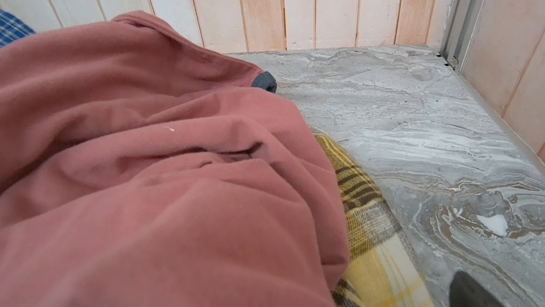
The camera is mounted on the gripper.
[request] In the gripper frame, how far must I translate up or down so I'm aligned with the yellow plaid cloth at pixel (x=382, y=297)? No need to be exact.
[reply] 2 inches down
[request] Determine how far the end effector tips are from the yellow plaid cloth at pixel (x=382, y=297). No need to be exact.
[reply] 3 inches
